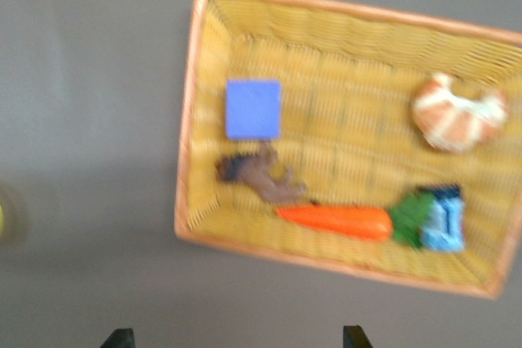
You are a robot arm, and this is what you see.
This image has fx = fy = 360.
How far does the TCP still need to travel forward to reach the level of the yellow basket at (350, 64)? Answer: 29.3 centimeters.
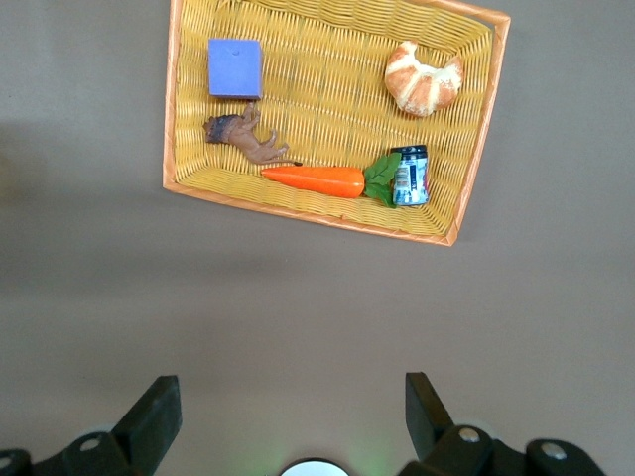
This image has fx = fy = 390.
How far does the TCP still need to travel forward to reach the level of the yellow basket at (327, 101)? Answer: 38.9 centimeters.
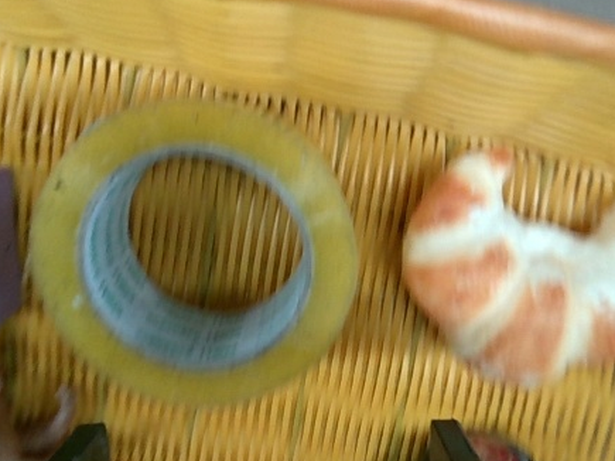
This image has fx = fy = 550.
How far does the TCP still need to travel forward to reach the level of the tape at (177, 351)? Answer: 4.3 centimeters.
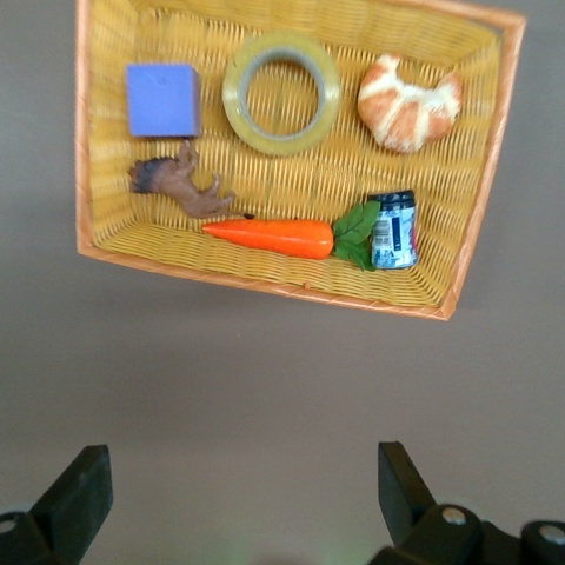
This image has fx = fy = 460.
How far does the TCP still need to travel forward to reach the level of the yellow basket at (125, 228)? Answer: 34.5 centimeters.
